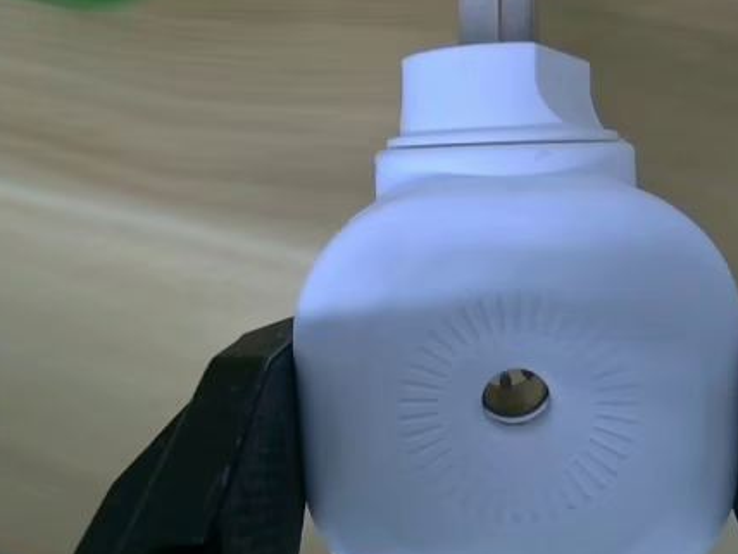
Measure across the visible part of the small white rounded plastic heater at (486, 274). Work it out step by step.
Physical size ≈ 5.1 cm
Edges: (309, 274), (730, 274)
Apparent size = 730 - 309 = 421 px
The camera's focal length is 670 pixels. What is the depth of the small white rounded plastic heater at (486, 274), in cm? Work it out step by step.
Depth = focal length × physical size / apparent size = 670 × 5.1 / 421 = 8.1 cm
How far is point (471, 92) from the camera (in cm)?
8.0
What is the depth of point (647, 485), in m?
0.082
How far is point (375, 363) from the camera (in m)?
0.081
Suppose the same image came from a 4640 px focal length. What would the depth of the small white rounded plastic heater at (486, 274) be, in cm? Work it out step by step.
Depth = focal length × physical size / apparent size = 4640 × 5.1 / 421 = 56.2 cm
